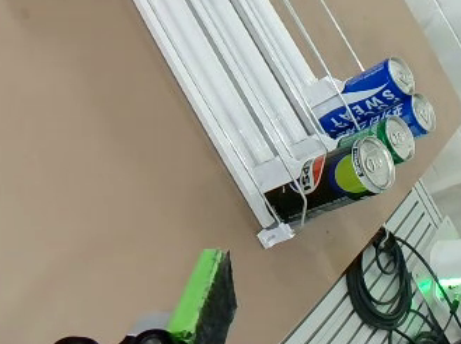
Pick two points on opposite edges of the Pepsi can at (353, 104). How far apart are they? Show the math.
Physical size ~ 13.5 cm
Opposite edges: (321, 126), (409, 68)
Size in pixels = sqrt((409 - 321)**2 + (126 - 68)**2) = 105 px
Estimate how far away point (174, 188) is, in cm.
47.2
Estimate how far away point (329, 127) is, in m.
0.647
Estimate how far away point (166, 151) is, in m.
0.484
